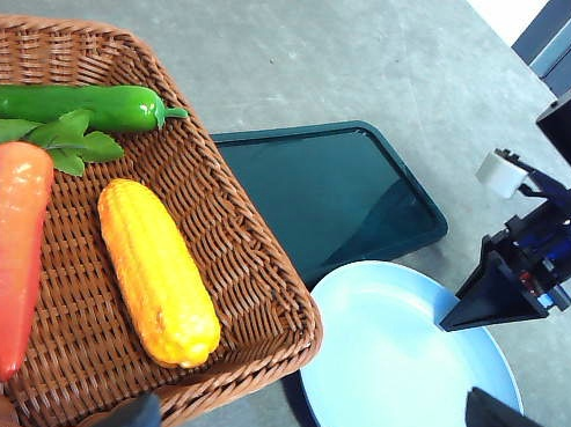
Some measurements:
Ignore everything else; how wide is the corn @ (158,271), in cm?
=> 4.5 cm
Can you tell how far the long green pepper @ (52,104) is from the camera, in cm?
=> 34.4 cm
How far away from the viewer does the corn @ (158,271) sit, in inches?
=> 12.0 in
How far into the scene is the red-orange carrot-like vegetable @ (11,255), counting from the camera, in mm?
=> 283 mm
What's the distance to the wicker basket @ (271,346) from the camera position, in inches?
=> 12.6 in
